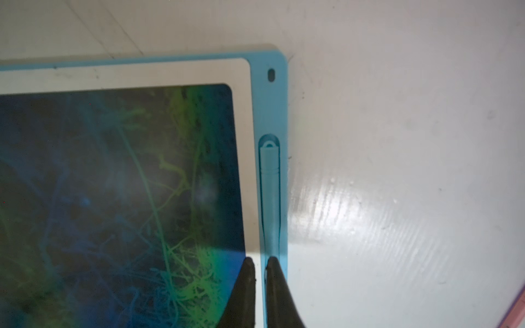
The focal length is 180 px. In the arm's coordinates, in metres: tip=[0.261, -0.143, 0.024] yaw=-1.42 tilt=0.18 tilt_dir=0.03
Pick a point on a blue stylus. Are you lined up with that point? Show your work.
Blue stylus: at (270, 193)
Spot straight below the gripper: (261, 253)
Gap right in the image ≈ 0.005 m
Gap up in the image ≈ 0.035 m
Image right, in the arm's axes = (cos(yaw), sin(yaw)) = (cos(-1.42), sin(-1.42)) = (0.150, -0.989)
Image up, in the arm's axes = (-sin(yaw), cos(yaw)) = (0.989, 0.150)
Move = gap right × image right + gap up × image up = 0.005 × (0.150, -0.989) + 0.035 × (0.989, 0.150) = (0.035, 0.000) m
Goal = tip + move = (0.261, -0.143) + (0.035, 0.000) = (0.296, -0.143) m
Length of the move = √(0.035² + 0.000²) = 0.035 m
Lined up (within 0.02 m)? 0.035 ≥ 0.02, so no
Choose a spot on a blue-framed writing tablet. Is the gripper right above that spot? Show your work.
Blue-framed writing tablet: at (241, 127)
Spot straight below the gripper: (261, 253)
Gap right in the image ≈ -0.008 m
Gap up in the image ≈ 0.066 m
Image right, in the arm's axes = (cos(yaw), sin(yaw)) = (cos(-1.42), sin(-1.42)) = (0.150, -0.989)
Image up, in the arm's axes = (-sin(yaw), cos(yaw)) = (0.989, 0.150)
Move = gap right × image right + gap up × image up = -0.008 × (0.150, -0.989) + 0.066 × (0.989, 0.150) = (0.064, 0.018) m
Goal = tip + move = (0.261, -0.143) + (0.064, 0.018) = (0.325, -0.125) m
Length of the move = √(0.064² + 0.018²) = 0.066 m
Lined up (within 0.02 m)? 0.066 ≥ 0.02, so no
